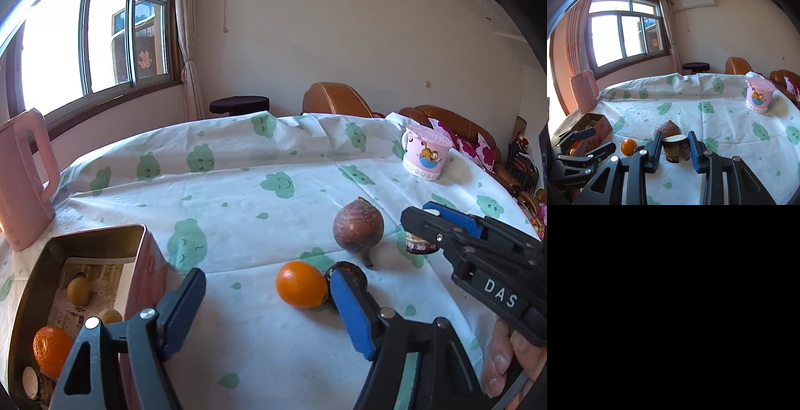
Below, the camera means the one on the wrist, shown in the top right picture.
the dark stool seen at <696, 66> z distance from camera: 1.75 meters.
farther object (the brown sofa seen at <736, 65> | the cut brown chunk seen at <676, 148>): The brown sofa.
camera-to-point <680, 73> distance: 2.29 meters.
